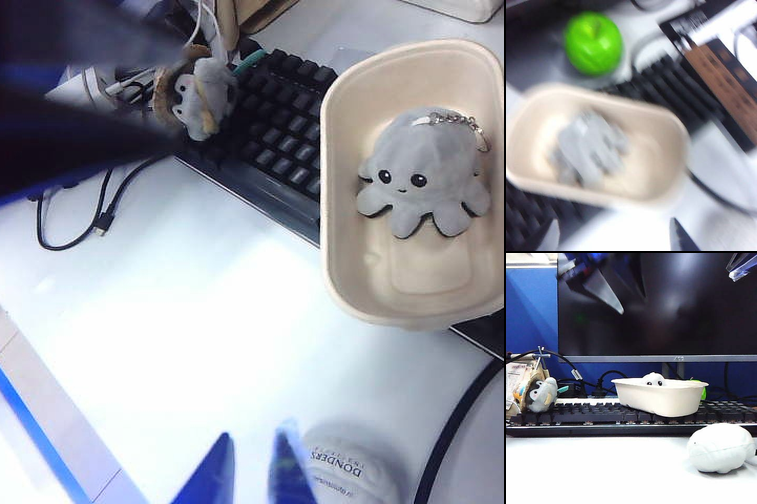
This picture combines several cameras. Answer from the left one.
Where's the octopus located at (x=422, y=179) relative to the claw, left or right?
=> Right, judging by the image.
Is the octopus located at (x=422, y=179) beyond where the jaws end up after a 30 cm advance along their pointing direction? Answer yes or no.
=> No
